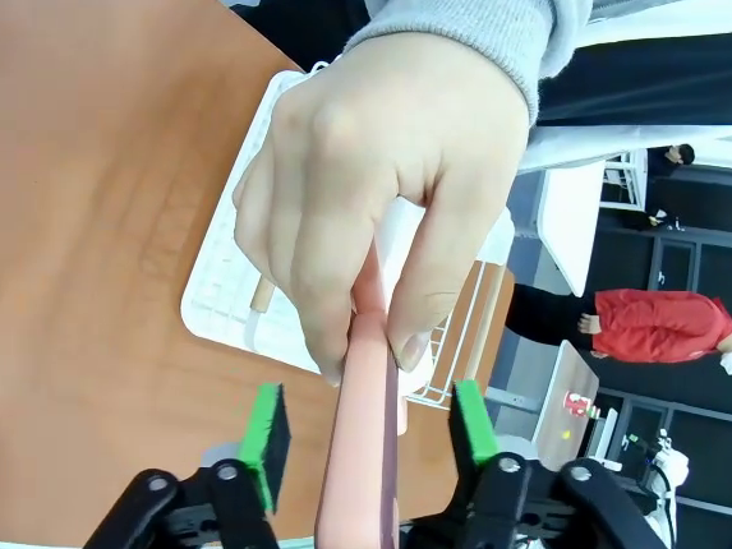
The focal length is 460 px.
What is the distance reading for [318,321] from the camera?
167mm

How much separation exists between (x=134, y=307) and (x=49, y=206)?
128 millimetres

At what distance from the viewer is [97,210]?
36.4 centimetres

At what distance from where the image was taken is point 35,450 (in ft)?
1.072

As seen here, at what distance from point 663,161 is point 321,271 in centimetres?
576.5

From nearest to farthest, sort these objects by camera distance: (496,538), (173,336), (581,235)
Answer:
1. (496,538)
2. (173,336)
3. (581,235)

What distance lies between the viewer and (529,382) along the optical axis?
145.63 inches

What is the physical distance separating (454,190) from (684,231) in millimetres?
5312

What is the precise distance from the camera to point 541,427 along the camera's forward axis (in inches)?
68.41

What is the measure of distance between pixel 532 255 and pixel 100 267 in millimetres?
3467

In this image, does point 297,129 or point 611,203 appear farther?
point 611,203

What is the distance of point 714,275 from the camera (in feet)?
12.503

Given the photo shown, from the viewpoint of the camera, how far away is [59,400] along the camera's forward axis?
1.140ft

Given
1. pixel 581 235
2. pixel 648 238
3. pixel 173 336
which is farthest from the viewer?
pixel 648 238

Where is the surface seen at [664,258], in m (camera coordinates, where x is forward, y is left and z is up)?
(4.289, -3.234, 0.182)

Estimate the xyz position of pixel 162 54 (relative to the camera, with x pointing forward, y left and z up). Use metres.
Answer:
(0.386, 0.197, 0.215)

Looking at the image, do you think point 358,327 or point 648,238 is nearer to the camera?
point 358,327

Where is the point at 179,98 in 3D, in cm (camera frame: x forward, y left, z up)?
(41.0, 18.4, 17.4)

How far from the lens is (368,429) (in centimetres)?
12.2

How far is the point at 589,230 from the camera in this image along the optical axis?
5.046 ft

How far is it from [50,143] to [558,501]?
421 millimetres

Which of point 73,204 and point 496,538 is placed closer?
point 496,538

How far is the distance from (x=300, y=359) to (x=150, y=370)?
20.3 cm
